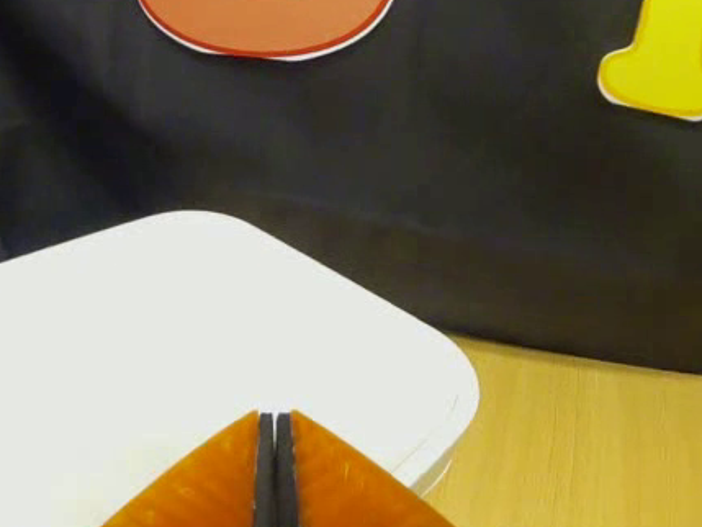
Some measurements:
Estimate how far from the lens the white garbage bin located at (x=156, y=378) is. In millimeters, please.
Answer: Approx. 204 millimeters
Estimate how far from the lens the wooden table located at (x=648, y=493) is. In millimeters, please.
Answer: Approx. 402 millimeters
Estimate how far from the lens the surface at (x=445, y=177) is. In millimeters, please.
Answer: Approx. 433 millimeters
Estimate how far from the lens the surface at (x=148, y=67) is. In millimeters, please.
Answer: Approx. 435 millimeters
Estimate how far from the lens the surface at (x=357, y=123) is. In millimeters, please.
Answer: Approx. 424 millimeters
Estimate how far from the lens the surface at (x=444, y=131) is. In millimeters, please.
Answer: Approx. 410 millimeters
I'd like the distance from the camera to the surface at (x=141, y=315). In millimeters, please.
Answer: Approx. 225 millimeters
